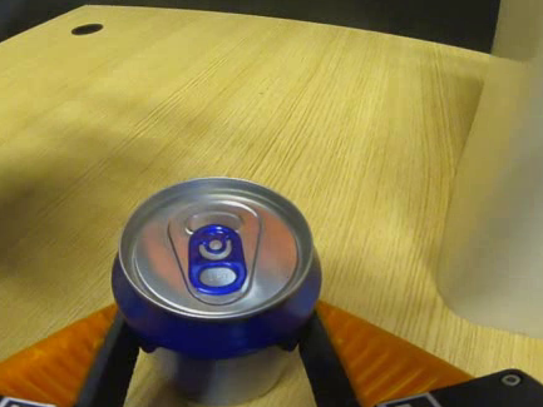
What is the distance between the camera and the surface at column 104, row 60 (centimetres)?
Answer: 42.5 cm
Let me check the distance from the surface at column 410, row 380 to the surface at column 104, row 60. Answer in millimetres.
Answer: 475 mm
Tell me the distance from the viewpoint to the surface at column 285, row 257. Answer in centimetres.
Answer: 11.5 cm
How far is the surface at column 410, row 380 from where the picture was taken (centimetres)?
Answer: 10.0 cm
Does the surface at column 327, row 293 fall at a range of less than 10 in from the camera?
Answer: yes
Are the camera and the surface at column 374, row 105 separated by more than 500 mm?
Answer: no
